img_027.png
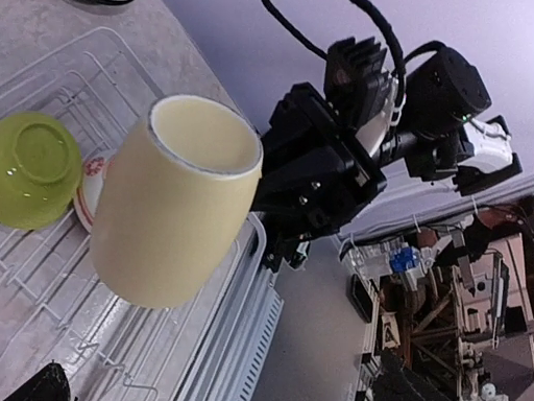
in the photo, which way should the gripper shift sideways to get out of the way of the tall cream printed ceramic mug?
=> right
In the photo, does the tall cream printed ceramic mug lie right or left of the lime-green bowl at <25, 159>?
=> right
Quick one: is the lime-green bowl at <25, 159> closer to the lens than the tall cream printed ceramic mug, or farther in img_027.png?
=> farther
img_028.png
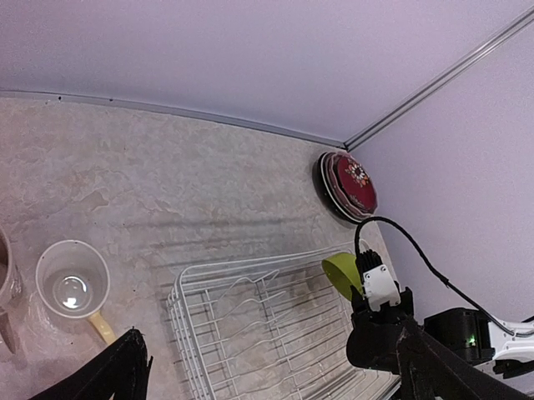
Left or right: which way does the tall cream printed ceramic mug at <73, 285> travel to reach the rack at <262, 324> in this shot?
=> right
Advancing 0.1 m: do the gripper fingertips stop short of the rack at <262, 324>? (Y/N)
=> Y
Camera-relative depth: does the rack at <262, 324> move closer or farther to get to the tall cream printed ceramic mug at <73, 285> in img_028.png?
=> closer
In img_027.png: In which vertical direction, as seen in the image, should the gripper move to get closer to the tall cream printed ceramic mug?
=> up
